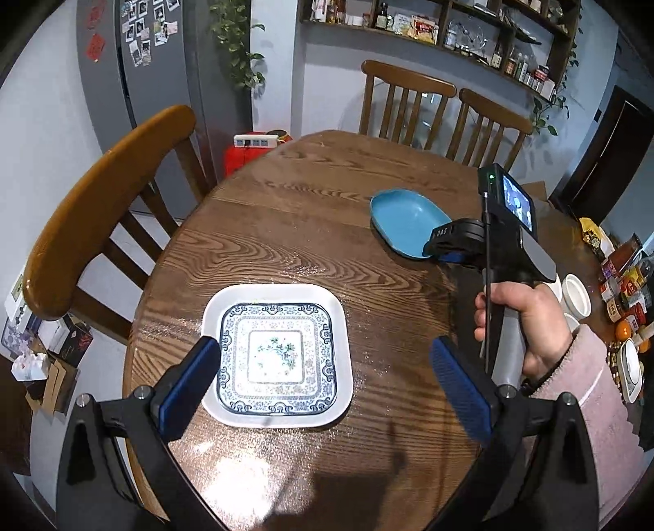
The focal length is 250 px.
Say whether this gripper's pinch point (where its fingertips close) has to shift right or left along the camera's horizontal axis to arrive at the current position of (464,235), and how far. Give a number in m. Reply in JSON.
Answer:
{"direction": "right", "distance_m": 0.118}

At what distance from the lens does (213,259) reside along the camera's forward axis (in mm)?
306

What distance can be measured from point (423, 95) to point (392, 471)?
1.363 metres

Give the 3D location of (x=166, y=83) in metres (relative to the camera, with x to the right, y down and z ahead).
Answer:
(-0.642, -0.724, 0.630)

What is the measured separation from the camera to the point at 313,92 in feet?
3.759

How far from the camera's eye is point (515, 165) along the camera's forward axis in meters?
1.133

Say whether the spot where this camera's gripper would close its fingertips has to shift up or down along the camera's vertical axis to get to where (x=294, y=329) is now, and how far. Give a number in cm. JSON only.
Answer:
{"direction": "down", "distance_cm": 3.0}

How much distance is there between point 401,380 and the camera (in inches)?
9.46

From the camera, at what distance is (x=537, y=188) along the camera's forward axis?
1.136 metres

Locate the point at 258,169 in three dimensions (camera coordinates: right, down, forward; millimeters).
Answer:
(-129, -182, 429)

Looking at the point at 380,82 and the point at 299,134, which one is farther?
the point at 299,134

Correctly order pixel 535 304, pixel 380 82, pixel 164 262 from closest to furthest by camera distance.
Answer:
1. pixel 535 304
2. pixel 164 262
3. pixel 380 82

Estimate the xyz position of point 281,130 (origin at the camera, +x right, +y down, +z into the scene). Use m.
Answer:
(-0.246, -0.709, 1.149)

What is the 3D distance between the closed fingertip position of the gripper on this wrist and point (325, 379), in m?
0.121

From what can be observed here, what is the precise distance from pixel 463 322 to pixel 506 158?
130.8 cm

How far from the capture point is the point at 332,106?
119.4cm

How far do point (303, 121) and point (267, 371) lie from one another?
1459 millimetres

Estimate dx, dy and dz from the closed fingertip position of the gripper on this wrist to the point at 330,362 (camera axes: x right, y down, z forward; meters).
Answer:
(0.002, 0.060, 0.106)

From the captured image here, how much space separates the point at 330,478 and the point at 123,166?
1.601 ft

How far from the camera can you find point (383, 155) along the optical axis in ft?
1.633

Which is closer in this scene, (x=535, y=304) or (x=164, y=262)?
(x=535, y=304)

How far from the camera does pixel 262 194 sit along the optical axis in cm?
38.8

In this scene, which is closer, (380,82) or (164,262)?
(164,262)

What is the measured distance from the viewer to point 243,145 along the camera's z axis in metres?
1.026

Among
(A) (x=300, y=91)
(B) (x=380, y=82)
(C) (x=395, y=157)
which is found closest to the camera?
(C) (x=395, y=157)

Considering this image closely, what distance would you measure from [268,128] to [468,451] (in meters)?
1.503

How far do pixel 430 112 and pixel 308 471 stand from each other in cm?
137.4
